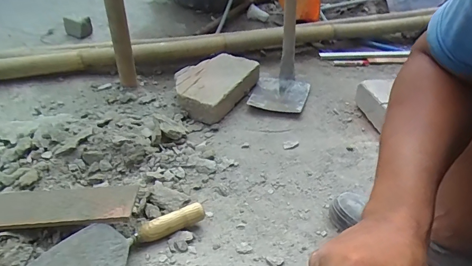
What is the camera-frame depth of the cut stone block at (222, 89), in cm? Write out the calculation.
Edge pixels: (174, 76), (259, 76)
True span parallel to the image plane ≈ 26.3 cm
Apparent span = 259 - 174 = 85 px
Focal length ≈ 360 px
Distance from the camera = focal length * true span / apparent span = 360 * 26.3 / 85 = 111.4 cm
